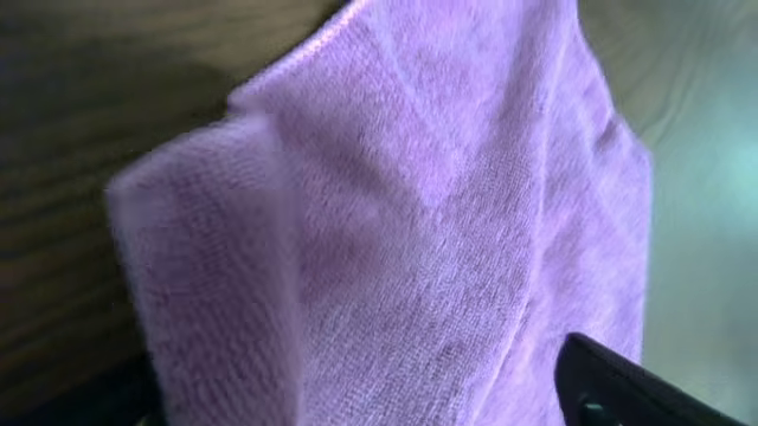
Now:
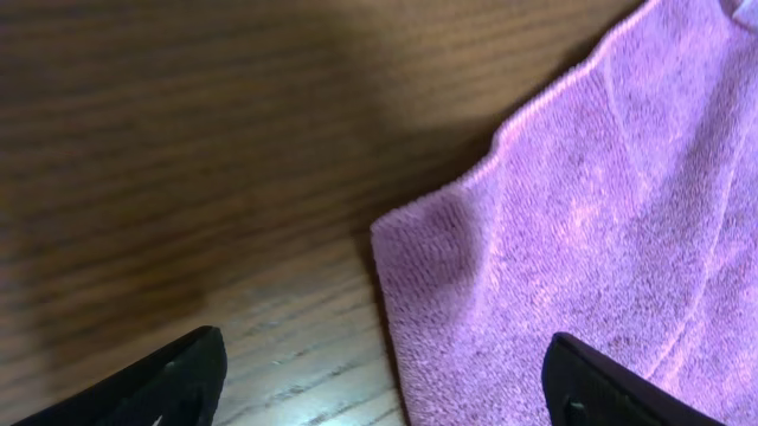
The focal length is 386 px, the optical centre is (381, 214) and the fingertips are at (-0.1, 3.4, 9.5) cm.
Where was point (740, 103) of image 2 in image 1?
[540, 59]
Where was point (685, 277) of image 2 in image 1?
[515, 254]
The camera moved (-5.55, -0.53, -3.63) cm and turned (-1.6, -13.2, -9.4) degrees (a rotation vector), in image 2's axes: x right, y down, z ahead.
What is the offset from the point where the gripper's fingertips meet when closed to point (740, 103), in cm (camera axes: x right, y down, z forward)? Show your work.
Match in image 1: (540, 59)
Lens distortion: small
Without the rotation = (540, 59) rotated by (1.6, 13.2, 9.4) degrees = (689, 63)
Shift in x = 689 - 740 = -51 px
Pixels from centre = 689 - 381 = 308 px
Depth = (focal length × move right - pixels from centre × move ahead) / shift = (386 × (-5.55) - 308 × (-3.63)) / (-51) = (-2142.3 - (-1118.04)) / (-51) = -1024.26 / (-51) = 20.1 cm
Right of the camera ≈ 18.9 cm
Down from the camera ≈ -5.8 cm
From the fingertips = (right, down, depth) - fingertips = (18.9, -5.8, 20.1) - (-0.1, 3.4, 9.5) = (19.0, -9.2, 10.6) cm
Between the fingers? no
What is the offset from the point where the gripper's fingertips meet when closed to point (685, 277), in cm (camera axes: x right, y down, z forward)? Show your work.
Match in image 1: (515, 254)
Lens distortion: small
Without the rotation = (515, 254) rotated by (1.6, 13.2, 9.4) degrees = (615, 279)
Shift in x = 615 - 685 = -70 px
Pixels from centre = 615 - 381 = 234 px
Depth = (focal length × move right - pixels from centre × move ahead) / shift = (386 × (-5.55) - 234 × (-3.63)) / (-70) = (-2142.3 - (-849.42)) / (-70) = -1292.88 / (-70) = 18.5 cm
Right of the camera ≈ 14.8 cm
Down from the camera ≈ 3.1 cm
From the fingertips = (right, down, depth) - fingertips = (14.8, 3.1, 18.5) - (-0.1, 3.4, 9.5) = (14.9, -0.3, 9.0) cm
Between the fingers? no
